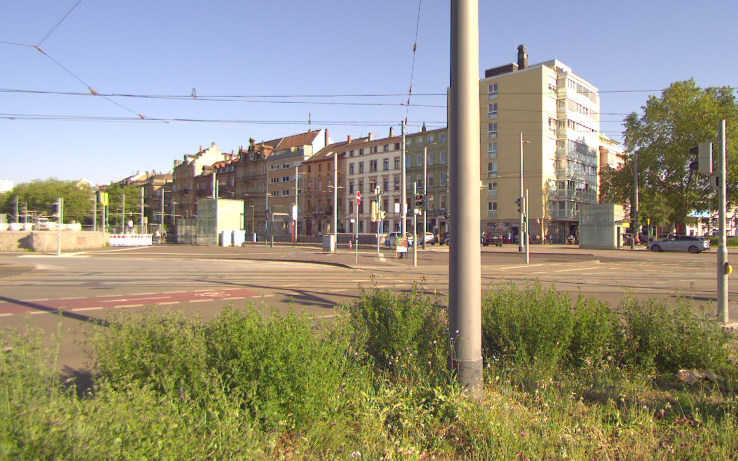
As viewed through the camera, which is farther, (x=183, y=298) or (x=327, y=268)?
(x=327, y=268)

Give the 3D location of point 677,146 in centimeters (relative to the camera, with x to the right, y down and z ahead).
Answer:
(3700, -975, 5522)

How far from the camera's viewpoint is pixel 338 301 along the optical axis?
10.2m

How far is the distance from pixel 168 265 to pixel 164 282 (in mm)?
6385

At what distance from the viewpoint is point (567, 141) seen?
64725 mm

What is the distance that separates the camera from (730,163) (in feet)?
172

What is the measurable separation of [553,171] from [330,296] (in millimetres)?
60815

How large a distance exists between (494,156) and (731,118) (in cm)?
2776

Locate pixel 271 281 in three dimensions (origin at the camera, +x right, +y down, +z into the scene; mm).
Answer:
(-2718, 1379, 13874)

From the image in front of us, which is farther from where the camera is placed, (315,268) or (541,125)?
(541,125)

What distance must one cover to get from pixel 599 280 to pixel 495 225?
54.1m

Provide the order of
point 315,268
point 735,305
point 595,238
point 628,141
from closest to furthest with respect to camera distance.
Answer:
point 735,305 < point 315,268 < point 595,238 < point 628,141

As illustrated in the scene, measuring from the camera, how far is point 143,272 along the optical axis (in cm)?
1722

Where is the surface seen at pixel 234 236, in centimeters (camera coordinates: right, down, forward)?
(-1233, 50, 4545)

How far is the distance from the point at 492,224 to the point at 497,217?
142 cm

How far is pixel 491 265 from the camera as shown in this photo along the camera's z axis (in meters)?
19.7

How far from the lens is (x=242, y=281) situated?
13830 mm

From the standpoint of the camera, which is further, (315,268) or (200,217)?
(200,217)

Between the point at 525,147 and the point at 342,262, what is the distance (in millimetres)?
48877

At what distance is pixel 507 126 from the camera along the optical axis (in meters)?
65.1

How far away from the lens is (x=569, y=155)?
65.1 metres

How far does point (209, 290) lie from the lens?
39.3 ft

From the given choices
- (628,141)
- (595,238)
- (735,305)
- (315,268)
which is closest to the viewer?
(735,305)
